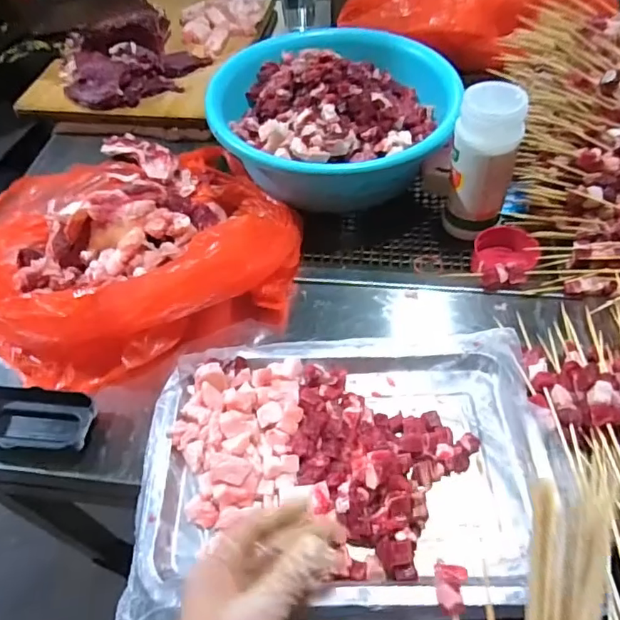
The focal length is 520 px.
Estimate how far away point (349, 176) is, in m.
0.596
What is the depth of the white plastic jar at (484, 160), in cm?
54.1
